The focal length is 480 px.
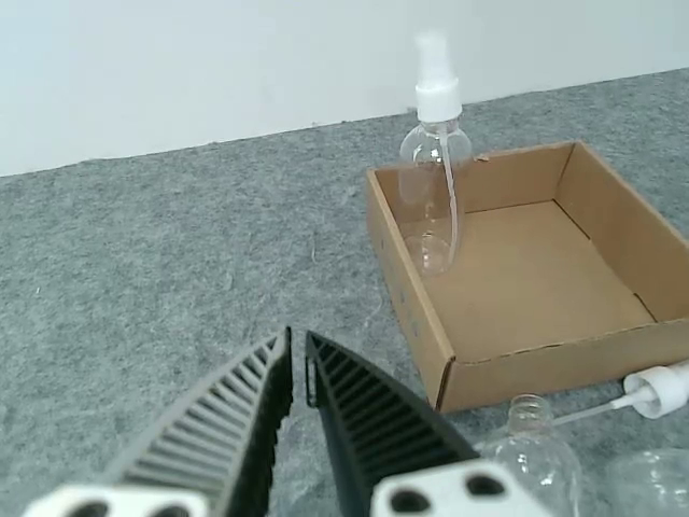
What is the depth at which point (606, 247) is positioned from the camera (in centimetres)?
36.8

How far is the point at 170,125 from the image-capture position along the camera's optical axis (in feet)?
1.92

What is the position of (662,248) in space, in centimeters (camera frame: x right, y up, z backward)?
(20.5, 0.9, -31.3)

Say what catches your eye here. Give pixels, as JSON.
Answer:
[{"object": "box", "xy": [517, 275]}]

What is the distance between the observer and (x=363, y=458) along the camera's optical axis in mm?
87

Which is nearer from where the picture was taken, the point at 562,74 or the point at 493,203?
the point at 493,203

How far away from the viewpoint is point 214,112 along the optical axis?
1.920ft

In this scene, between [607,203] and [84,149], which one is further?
[84,149]

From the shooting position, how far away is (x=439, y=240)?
1.268 ft

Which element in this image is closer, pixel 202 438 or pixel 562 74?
pixel 202 438

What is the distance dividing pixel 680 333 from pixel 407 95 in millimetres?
441

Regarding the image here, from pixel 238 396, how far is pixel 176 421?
0.01 m

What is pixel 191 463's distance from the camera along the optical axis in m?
0.08

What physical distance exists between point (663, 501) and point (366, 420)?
0.641ft

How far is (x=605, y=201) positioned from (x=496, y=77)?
30.5 cm

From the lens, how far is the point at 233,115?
591 millimetres

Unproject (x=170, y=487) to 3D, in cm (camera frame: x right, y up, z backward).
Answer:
(-2.8, -3.6, -7.8)

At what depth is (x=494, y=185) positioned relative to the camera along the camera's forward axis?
40.5cm
